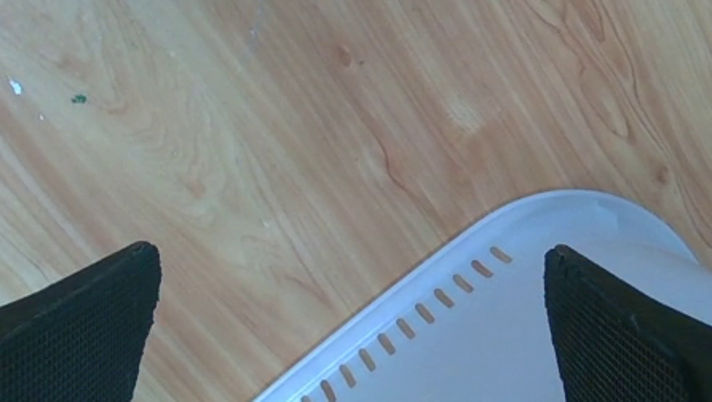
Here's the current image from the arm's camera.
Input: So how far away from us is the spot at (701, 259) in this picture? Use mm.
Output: 375
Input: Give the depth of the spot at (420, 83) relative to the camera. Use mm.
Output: 325
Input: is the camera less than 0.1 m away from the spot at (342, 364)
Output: No
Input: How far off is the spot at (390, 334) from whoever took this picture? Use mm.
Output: 336
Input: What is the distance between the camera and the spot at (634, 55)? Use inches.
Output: 13.6
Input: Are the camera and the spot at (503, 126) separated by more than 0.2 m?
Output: Yes
